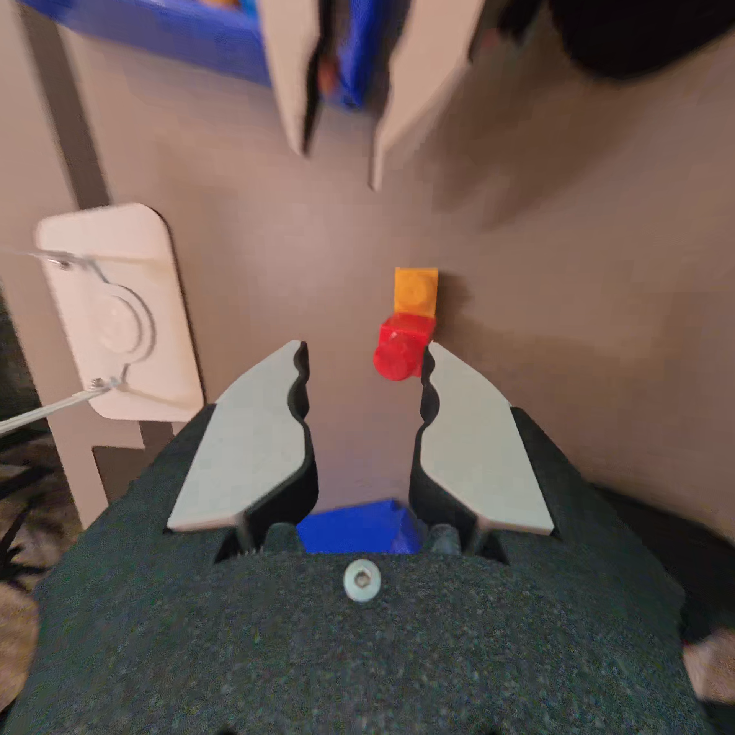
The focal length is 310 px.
**Please determine how far apart the spot at pixel column 211, row 472 and the spot at pixel column 644, row 316 are. Answer in cm. Roughly is fine. Answer in a sentence.**
The segment joining the spot at pixel column 211, row 472 and the spot at pixel column 644, row 316 has a length of 30 cm.

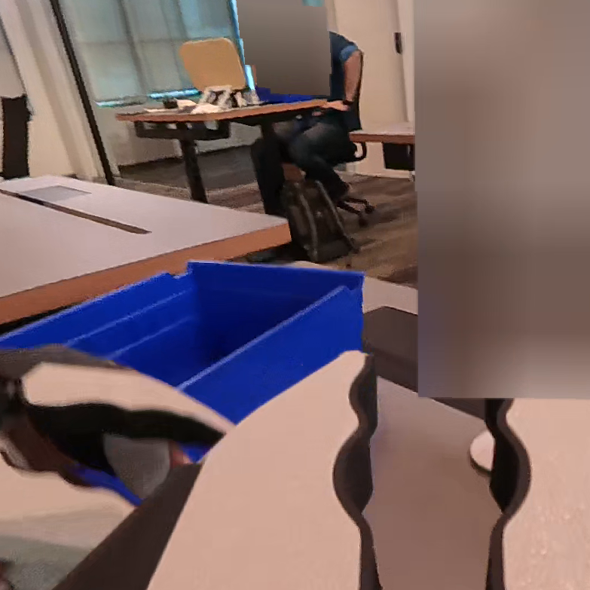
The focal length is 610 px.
**Please determine how far apart the spot at pixel column 325, row 142 and the spot at pixel column 74, row 313 are. Answer in cm. Roughly is fine. Answer in a sentence.**
The segment joining the spot at pixel column 325, row 142 and the spot at pixel column 74, row 313 has a length of 355 cm.

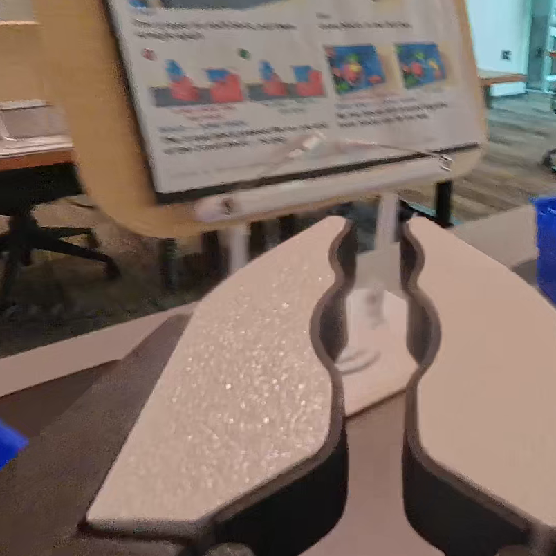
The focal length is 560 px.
**Please determine how far apart the spot at pixel column 33, row 61 and the spot at pixel column 173, row 527 are. Answer in cm. Roughly is fine. Answer in a sentence.**
The segment joining the spot at pixel column 33, row 61 and the spot at pixel column 173, row 527 has a length of 172 cm.

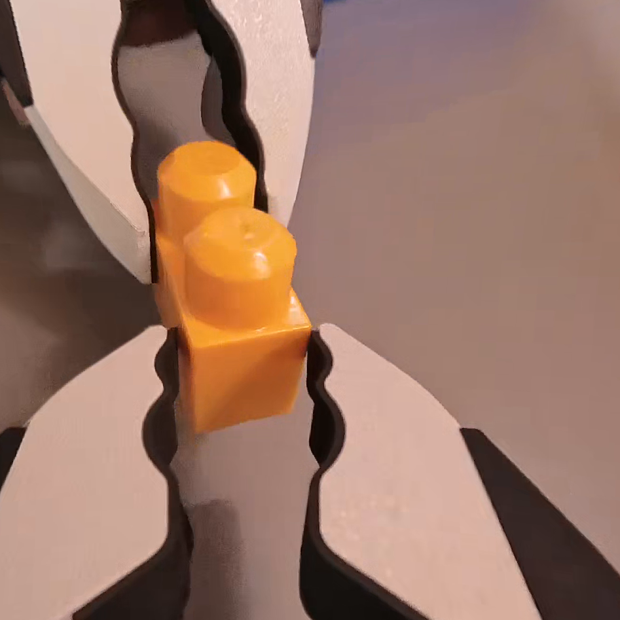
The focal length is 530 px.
**Please determine how far apart the spot at pixel column 177, row 179 and the spot at pixel column 608, row 5 are. Answer in cm. Roughly is fine. Answer in a sentence.**
The segment joining the spot at pixel column 177, row 179 and the spot at pixel column 608, row 5 has a length of 36 cm.

